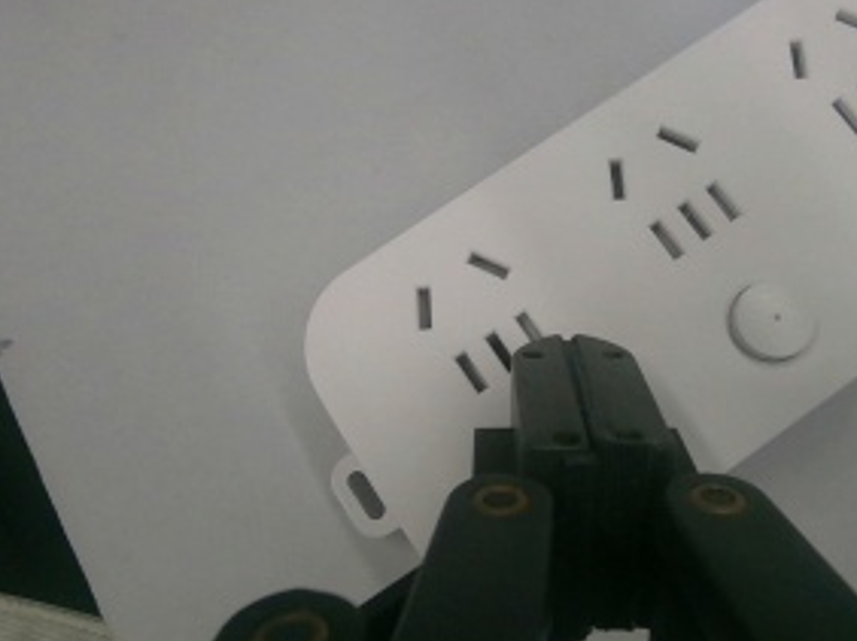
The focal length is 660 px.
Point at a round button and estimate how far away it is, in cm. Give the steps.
Pixel: (770, 323)
Opposite edges: (738, 294), (798, 354)
Size in the image = sqrt((798 - 738)^2 + (354 - 294)^2) = 85 px
True size: about 1.4 cm
Distance = focal length * true size / size in the image = 660 * 1.4 / 85 = 10.9 cm
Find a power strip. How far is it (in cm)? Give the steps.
Pixel: (782, 202)
Opposite edges: (636, 85), (835, 391)
Size in the image = sqrt((835 - 636)^2 + (391 - 85)^2) = 365 px
True size: about 6.6 cm
Distance = focal length * true size / size in the image = 660 * 6.6 / 365 = 11.9 cm
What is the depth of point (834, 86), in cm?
12.2
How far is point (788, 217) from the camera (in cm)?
11.8
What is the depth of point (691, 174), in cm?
12.0
